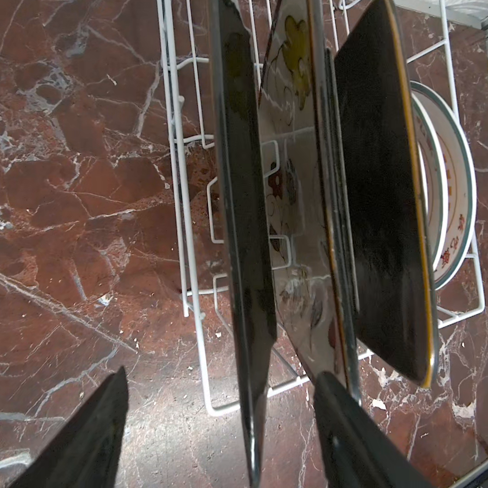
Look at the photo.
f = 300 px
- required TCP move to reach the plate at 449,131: Right by 18 centimetres; up by 4 centimetres; forward by 17 centimetres
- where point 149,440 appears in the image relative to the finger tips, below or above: Below
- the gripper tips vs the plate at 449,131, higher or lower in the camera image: Lower
